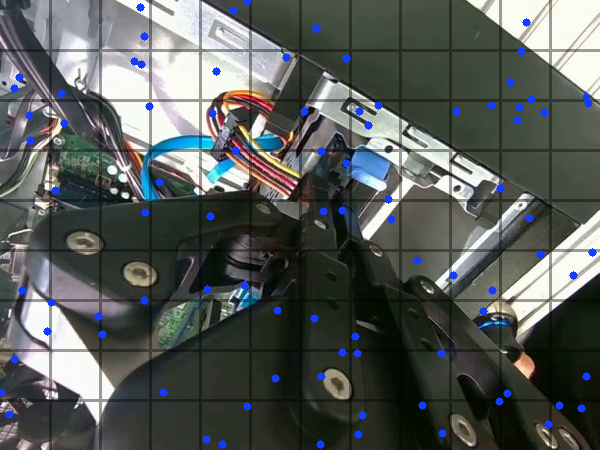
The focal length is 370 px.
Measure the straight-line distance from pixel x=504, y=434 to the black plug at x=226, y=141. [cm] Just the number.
13.1
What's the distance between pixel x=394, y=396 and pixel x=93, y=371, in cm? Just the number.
5.6
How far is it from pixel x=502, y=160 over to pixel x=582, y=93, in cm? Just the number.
3.1
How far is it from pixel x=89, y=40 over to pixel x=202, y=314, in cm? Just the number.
23.8
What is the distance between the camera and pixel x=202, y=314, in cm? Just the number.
35.0
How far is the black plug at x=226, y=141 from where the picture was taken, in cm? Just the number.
15.2
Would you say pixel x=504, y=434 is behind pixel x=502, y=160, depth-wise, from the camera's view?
No
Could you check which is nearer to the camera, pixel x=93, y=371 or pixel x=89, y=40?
pixel x=93, y=371
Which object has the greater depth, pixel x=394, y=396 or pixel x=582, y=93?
pixel x=582, y=93
